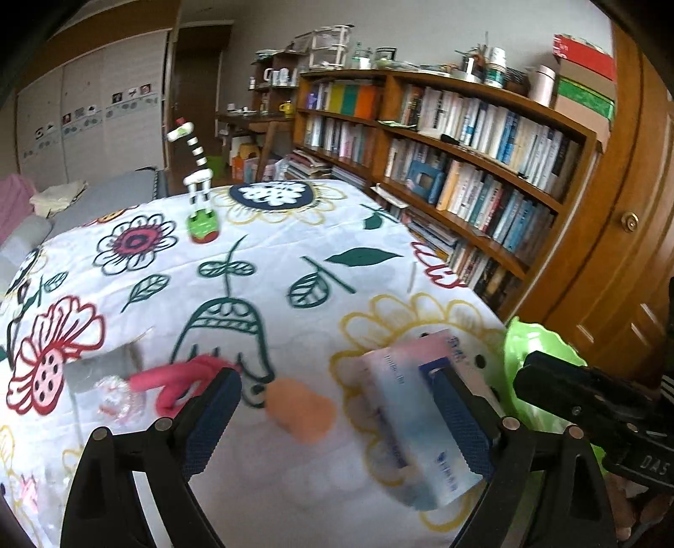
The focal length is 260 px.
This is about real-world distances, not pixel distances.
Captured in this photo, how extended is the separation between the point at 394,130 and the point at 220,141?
143.72 inches

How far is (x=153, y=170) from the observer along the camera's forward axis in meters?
1.533

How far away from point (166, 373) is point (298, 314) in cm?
14.0

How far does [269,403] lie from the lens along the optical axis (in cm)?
16.8

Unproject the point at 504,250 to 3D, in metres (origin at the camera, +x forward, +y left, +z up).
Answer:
(0.758, -0.572, 0.163)

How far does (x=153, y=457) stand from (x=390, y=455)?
0.569ft

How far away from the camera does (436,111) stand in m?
0.768

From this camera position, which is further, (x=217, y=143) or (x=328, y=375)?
(x=217, y=143)

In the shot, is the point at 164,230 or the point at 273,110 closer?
the point at 164,230

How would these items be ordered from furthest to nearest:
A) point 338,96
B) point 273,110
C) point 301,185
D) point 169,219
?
point 273,110 → point 338,96 → point 301,185 → point 169,219

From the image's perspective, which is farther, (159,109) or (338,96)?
(159,109)

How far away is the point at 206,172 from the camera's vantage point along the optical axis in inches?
10.46

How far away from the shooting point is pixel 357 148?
1.190 metres

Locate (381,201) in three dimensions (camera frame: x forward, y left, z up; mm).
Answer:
(1170, -200, 457)

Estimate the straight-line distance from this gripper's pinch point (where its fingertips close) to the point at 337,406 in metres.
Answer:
0.086

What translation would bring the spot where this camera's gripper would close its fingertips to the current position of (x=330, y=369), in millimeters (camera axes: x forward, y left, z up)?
(90, 7, -28)

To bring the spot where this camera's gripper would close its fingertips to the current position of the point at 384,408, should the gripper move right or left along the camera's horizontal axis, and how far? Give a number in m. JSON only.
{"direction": "right", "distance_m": 0.031}

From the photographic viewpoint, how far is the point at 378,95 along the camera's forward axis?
935mm

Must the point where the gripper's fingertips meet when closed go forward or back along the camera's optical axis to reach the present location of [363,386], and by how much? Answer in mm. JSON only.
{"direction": "forward", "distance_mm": 68}

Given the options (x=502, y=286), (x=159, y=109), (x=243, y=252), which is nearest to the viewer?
(x=243, y=252)

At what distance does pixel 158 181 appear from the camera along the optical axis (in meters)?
1.445

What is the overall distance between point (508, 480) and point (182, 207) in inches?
19.47

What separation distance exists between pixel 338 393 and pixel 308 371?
0.103ft

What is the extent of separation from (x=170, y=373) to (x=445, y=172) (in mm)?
1013

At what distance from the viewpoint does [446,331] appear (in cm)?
20.8

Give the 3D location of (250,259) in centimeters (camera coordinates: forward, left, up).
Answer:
(30.5, 10.9, 4.7)

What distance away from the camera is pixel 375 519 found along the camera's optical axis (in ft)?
0.443
